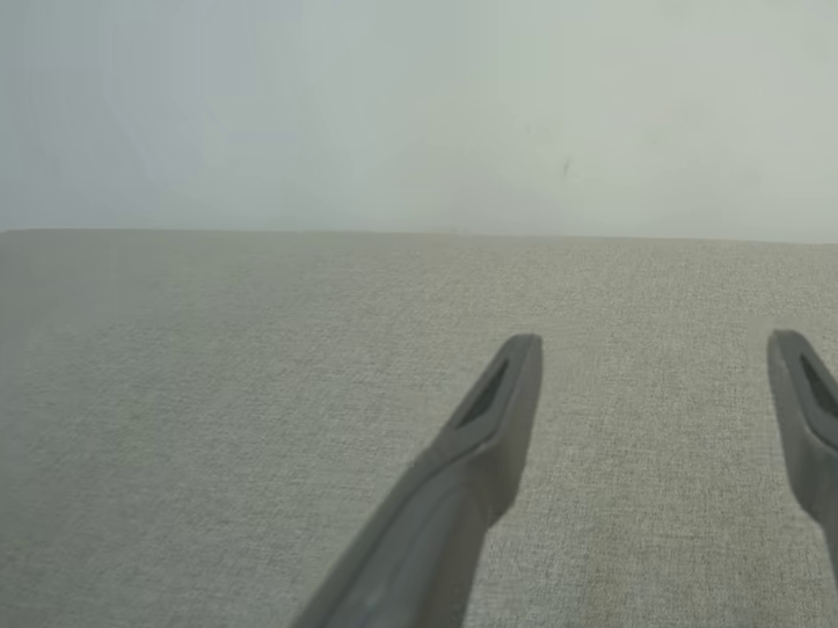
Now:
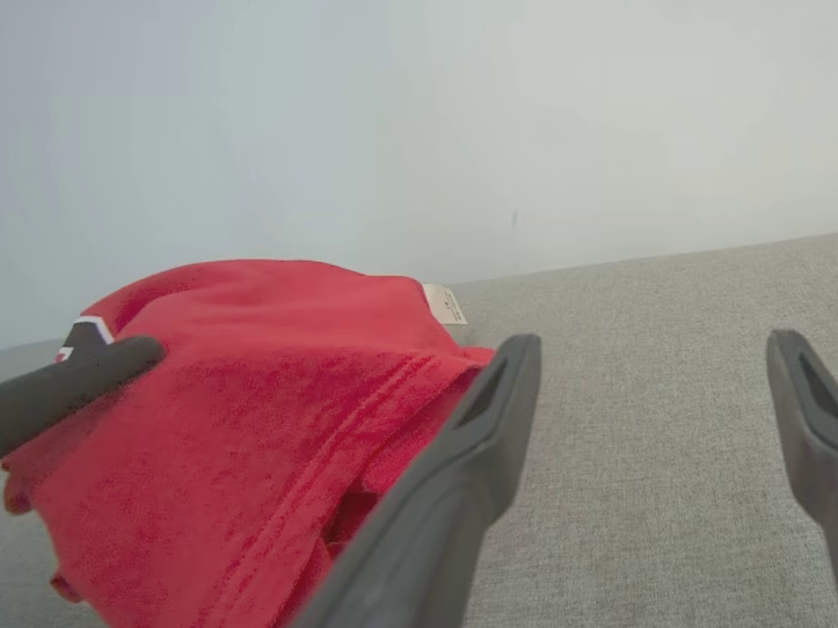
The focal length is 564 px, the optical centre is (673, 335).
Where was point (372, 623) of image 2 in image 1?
on the gripper
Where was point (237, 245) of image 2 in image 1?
[267, 154]
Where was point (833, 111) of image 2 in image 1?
out of view
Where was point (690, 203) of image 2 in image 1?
[762, 183]
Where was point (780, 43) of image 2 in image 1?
out of view
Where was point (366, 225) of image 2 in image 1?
[407, 154]
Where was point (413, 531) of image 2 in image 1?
on the gripper
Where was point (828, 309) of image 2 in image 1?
out of view
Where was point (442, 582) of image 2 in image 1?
on the gripper
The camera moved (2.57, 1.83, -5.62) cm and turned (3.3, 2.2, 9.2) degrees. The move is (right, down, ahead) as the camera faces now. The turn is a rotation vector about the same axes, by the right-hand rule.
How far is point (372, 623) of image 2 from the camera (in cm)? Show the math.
Match in image 1: it moves with the camera, so can't triangulate
Depth ≈ 5.8 cm
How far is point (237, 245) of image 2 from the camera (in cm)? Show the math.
Match in image 1: (267, 154)
Lens distortion: too large to triangulate
Depth ≈ 61.2 cm
